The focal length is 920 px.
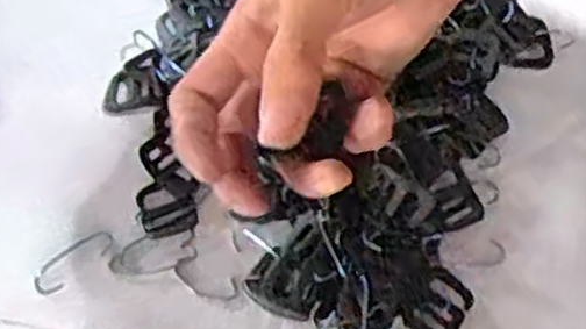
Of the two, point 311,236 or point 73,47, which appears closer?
point 311,236

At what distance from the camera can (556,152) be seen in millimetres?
452

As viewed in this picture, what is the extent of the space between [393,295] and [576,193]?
0.110m

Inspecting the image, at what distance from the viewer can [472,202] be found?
43.8cm

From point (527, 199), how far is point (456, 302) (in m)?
0.067

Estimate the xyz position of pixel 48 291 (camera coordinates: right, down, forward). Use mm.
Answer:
(-109, 56, 416)

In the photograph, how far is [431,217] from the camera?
430mm

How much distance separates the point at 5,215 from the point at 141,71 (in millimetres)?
98

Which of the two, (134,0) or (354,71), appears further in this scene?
(134,0)

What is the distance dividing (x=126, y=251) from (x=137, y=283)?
0.053 ft

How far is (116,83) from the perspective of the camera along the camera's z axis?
46.5 cm

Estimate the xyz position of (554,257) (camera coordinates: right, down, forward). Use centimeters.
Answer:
(12.4, 4.4, 43.4)

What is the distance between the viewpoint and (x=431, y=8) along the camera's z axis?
348 mm

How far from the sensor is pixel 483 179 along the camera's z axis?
44.3cm

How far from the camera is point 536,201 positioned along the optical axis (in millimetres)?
443

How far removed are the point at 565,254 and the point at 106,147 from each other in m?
0.227

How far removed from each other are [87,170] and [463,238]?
18.2 centimetres

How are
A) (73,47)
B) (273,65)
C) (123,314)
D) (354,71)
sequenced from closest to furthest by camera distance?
(273,65) < (354,71) < (123,314) < (73,47)

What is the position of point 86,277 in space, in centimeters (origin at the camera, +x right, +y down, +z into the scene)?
(-9.3, 5.1, 41.9)

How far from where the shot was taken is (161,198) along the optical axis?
43.6 cm

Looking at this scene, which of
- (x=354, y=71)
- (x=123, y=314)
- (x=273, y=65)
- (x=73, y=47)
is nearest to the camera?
(x=273, y=65)

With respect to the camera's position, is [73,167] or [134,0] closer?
[73,167]

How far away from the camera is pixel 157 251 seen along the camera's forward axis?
1.394 ft
